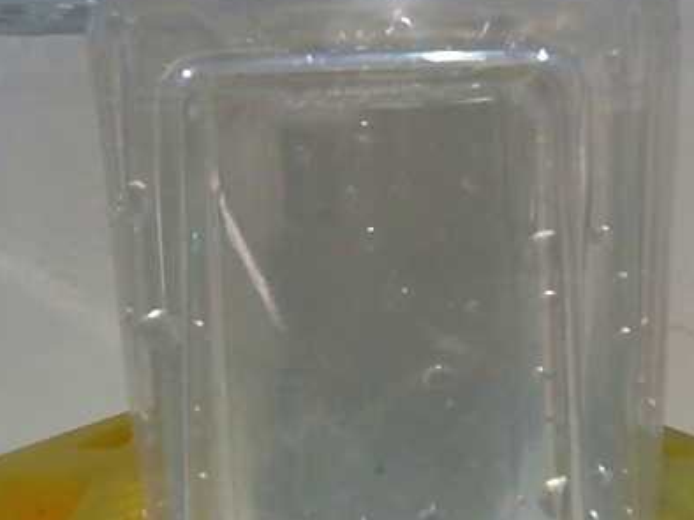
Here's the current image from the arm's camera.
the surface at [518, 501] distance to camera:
104 mm
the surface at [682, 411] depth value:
121 mm
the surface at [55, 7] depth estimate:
119 mm
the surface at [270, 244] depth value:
108 mm
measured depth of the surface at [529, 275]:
108 mm
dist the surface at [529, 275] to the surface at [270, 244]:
41 mm
